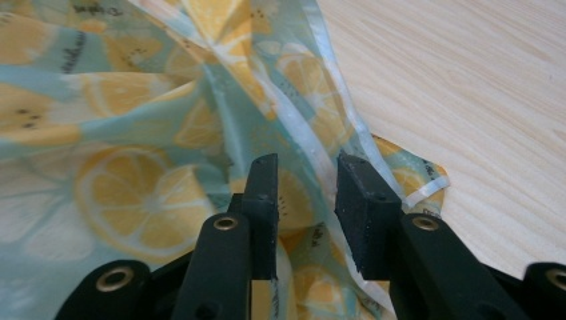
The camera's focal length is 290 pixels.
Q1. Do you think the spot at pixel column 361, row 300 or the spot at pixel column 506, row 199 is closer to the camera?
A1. the spot at pixel column 361, row 300

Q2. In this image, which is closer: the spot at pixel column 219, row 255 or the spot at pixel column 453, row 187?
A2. the spot at pixel column 219, row 255

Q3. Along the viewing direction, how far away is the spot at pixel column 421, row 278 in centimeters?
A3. 5.7cm

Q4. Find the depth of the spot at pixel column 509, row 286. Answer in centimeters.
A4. 6.3cm

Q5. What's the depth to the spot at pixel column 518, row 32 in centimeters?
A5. 24.6cm

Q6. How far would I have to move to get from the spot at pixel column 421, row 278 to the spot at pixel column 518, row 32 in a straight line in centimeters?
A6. 28.9cm

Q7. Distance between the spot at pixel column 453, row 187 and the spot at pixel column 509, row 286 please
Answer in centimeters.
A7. 15.6cm

